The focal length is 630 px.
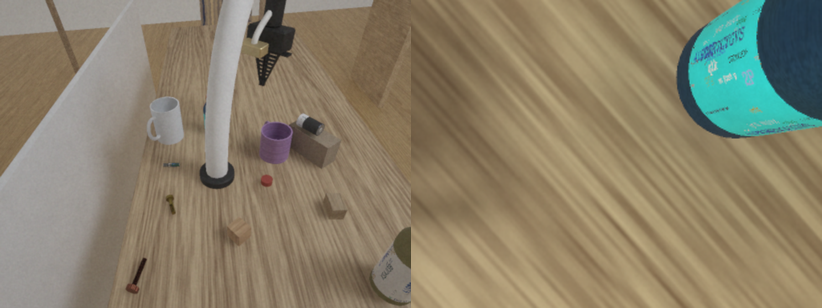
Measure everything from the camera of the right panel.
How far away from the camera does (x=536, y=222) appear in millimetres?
251

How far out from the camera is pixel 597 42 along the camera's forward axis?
25.9 centimetres

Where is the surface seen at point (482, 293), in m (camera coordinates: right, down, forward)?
(-0.054, 0.056, 0.245)

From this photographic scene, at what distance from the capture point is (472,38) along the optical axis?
0.813 ft

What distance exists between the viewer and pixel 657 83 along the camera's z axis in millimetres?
264

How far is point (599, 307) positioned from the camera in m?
0.255

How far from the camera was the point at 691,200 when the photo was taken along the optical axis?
0.265 metres

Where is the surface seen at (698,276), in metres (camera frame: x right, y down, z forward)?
(0.033, 0.051, 0.265)

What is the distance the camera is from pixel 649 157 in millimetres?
262

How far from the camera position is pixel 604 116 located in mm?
259

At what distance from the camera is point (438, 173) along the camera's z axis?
0.796 ft
